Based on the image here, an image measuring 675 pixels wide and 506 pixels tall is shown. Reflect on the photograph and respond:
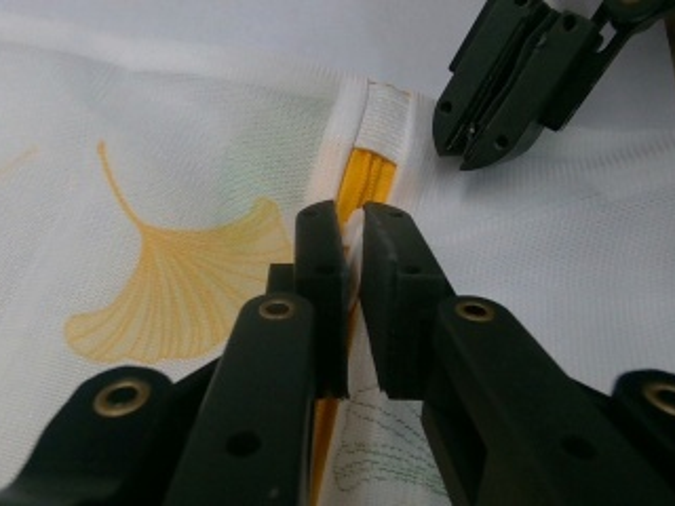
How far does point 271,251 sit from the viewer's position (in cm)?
12.0

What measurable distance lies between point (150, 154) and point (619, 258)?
13.5 cm

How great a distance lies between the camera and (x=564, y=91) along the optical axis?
4.28 inches

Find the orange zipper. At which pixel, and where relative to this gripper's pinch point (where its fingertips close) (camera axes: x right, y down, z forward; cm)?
(368, 176), offset (0.3, -2.3, 1.3)

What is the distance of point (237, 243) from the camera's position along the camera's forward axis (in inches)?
4.76

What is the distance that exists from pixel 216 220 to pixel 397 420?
0.225 ft

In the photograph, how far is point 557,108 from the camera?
11.2 centimetres

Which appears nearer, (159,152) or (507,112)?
(507,112)

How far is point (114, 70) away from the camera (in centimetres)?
14.5

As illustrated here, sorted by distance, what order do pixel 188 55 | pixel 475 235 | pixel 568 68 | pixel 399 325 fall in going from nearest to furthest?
pixel 399 325
pixel 568 68
pixel 475 235
pixel 188 55

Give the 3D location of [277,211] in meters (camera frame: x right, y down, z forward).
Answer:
(-0.017, -0.011, 0.126)

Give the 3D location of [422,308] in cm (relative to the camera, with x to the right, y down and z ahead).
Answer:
(1.4, 0.9, 7.7)

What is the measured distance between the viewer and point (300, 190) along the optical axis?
5.01 inches

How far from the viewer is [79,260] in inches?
4.54

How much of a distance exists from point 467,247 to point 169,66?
0.358 ft

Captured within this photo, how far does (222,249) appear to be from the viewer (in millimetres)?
120

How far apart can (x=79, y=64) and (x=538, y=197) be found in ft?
0.49

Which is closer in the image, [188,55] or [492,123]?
[492,123]
